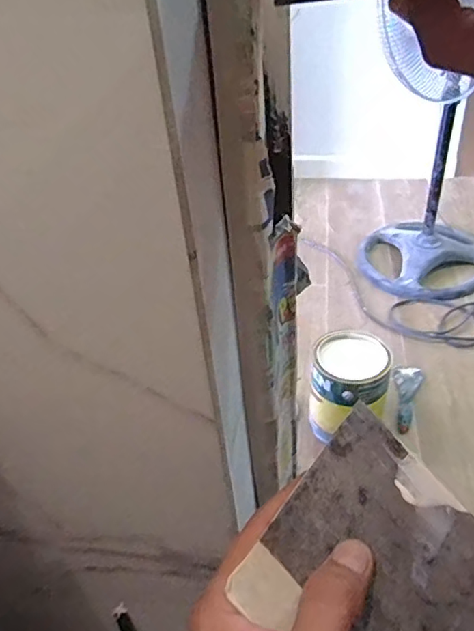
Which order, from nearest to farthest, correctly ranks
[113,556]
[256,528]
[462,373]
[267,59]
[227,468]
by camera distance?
1. [256,528]
2. [267,59]
3. [227,468]
4. [113,556]
5. [462,373]

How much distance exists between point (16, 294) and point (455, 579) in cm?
22.1

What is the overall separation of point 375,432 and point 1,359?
6.90 inches

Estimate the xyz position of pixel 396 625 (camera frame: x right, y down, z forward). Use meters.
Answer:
(0.066, 0.129, 0.214)

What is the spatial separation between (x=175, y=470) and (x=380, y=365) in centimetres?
82.3

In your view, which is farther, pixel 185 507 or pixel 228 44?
pixel 185 507

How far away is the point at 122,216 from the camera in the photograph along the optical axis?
0.779ft

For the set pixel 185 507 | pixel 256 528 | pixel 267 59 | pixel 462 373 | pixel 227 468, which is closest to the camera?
pixel 256 528

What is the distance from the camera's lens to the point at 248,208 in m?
0.257

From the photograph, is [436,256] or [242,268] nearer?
[242,268]

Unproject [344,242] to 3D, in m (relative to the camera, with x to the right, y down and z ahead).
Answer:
(0.372, -0.248, 1.822)

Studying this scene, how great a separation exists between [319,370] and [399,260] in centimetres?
72.5

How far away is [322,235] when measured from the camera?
1.804 metres

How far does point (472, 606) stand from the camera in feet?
0.705

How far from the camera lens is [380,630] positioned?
0.214 m

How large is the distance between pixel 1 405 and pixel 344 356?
869mm

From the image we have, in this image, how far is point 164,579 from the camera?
381mm

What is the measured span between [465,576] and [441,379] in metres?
1.141

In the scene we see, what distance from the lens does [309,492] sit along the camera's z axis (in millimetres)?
236

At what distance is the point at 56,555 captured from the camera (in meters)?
0.373

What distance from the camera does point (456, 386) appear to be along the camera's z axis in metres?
1.263

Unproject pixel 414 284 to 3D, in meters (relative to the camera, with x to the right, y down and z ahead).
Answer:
(0.520, -0.090, 1.526)

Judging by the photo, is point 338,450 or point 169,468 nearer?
point 338,450
